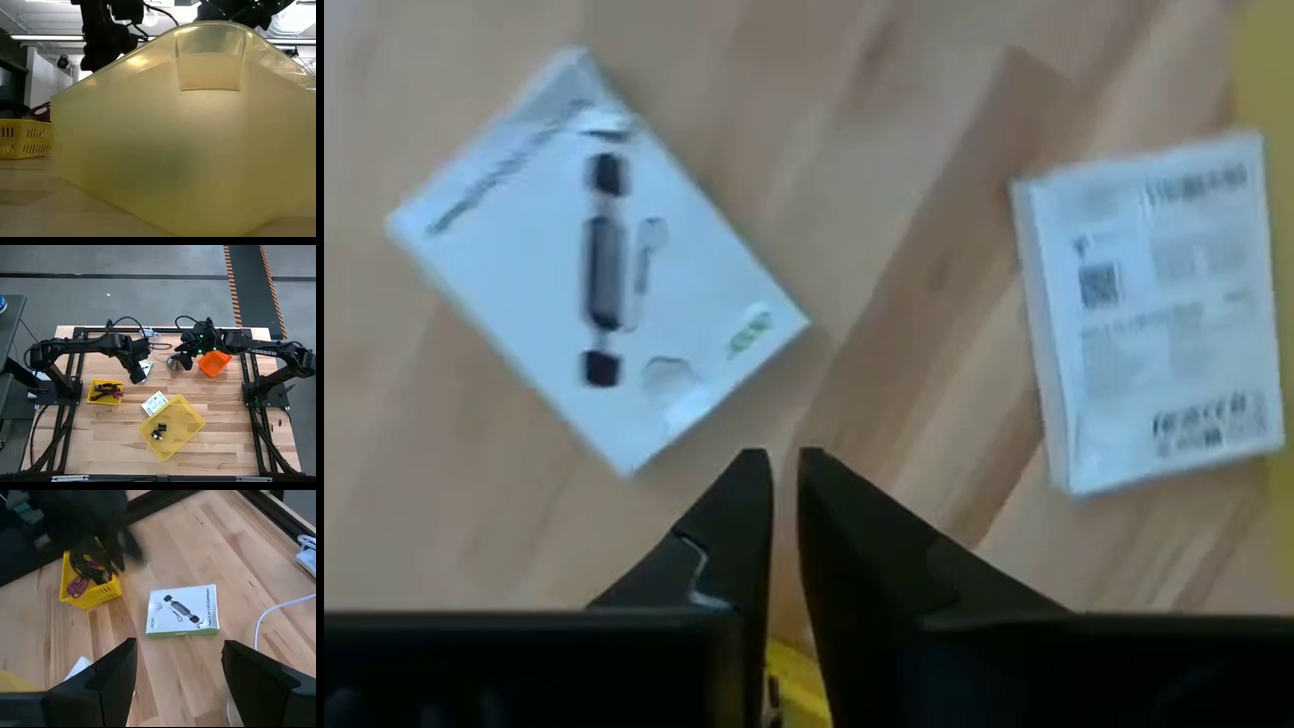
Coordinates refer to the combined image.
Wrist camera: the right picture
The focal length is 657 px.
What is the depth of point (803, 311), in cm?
24.0
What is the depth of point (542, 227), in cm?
21.4
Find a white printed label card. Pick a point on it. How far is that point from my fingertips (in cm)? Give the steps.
Where the fingertips would meet: at (795, 485), depth ≈ 11.0 cm
White printed label card: at (1151, 303), depth ≈ 23.3 cm
Ahead = object depth − fingertip depth = 23.3 − 11.0 = 12.3 cm
Right of the fingertips ≈ 13.9 cm
Down from the fingertips ≈ -4.3 cm
Distance = √(ahead² + right² + down²) = √(12.3² + 13.9² + (-4.3)²) = 19.1 cm
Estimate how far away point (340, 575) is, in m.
0.24
